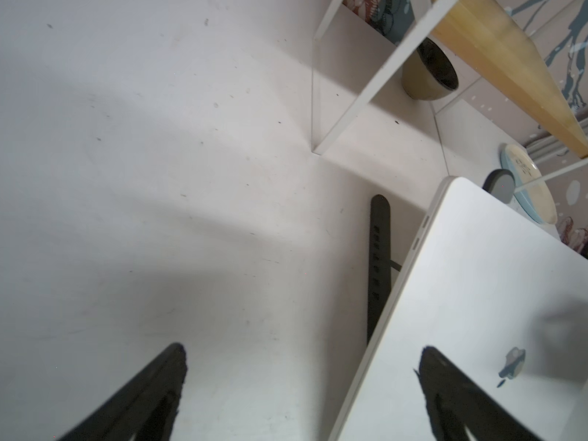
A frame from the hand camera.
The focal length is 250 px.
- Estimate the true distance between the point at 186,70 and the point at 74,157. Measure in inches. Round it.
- ~5 inches
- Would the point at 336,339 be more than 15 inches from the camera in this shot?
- no
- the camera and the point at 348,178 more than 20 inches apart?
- no
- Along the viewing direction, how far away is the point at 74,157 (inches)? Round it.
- ~7 inches
